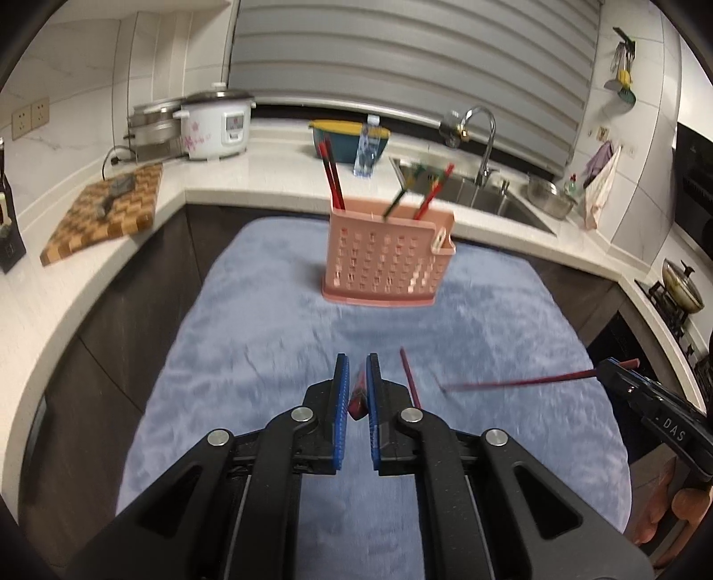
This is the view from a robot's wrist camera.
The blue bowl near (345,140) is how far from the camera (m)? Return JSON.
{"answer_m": 0.728}
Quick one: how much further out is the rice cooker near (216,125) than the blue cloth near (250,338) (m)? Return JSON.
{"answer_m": 0.295}
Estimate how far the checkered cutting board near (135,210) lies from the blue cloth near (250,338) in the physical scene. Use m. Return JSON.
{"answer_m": 0.368}
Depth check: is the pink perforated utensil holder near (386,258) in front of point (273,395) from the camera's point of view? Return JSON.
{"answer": false}
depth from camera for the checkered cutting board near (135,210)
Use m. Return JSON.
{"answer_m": 0.386}
